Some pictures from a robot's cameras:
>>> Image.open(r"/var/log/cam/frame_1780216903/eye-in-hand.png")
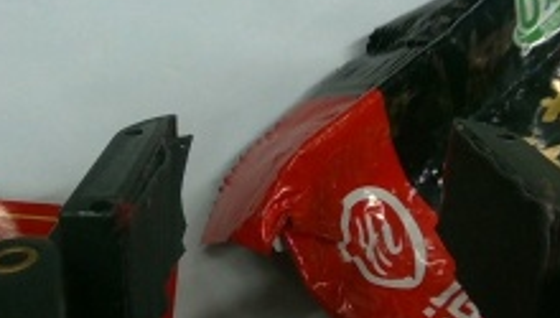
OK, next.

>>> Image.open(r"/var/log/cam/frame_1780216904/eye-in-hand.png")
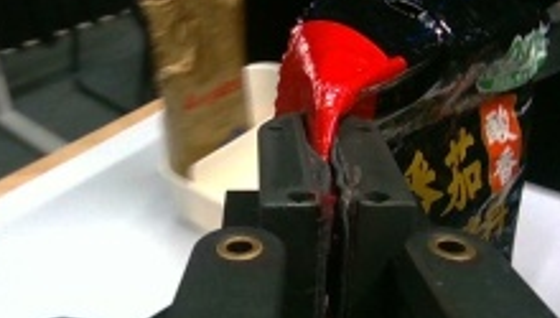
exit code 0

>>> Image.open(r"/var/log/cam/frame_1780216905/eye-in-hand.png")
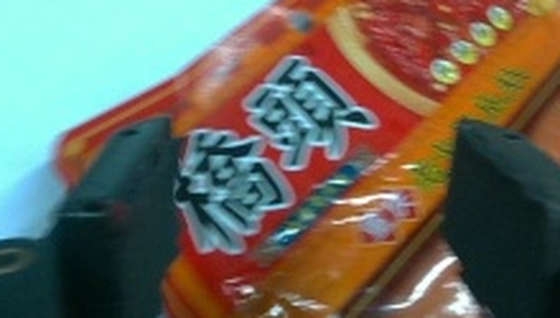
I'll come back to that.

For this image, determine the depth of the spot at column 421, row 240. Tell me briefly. Approximately 15.6 cm.
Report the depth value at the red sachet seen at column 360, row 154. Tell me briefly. 16.5 cm, roughly.
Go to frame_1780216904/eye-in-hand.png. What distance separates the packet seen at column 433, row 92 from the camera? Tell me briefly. Roughly 12.8 cm from the viewpoint.
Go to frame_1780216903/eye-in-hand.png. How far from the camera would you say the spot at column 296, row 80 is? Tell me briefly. Approximately 17.4 cm.
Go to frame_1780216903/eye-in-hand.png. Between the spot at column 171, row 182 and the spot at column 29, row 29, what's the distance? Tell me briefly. Just about 10.3 cm.
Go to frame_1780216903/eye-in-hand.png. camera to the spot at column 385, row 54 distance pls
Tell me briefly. 16.0 cm or so.
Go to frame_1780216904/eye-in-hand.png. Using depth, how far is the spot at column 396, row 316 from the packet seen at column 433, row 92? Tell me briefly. Approximately 6.3 cm.
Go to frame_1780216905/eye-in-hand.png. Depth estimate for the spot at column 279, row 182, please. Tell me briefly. About 15.8 cm from the camera.
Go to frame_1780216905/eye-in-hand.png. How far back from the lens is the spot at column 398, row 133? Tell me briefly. Approximately 16.9 cm.
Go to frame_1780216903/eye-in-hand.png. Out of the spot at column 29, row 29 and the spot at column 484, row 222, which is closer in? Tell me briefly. Pretty sure it's the spot at column 484, row 222.
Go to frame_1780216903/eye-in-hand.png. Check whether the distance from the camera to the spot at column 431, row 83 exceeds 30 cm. Nope
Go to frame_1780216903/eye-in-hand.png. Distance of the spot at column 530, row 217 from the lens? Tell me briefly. 7.7 cm.
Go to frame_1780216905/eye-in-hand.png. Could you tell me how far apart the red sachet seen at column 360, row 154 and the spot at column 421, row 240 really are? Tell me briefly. 3.0 cm or so.
